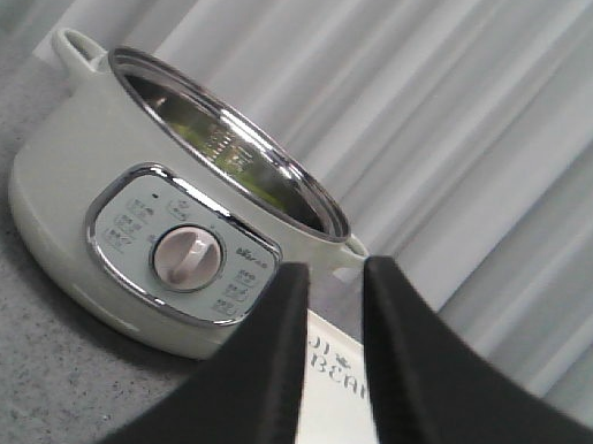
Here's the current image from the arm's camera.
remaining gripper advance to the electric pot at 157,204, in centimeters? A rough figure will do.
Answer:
20
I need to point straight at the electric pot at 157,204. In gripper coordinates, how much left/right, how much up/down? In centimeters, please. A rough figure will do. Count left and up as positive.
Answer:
[10, -8]
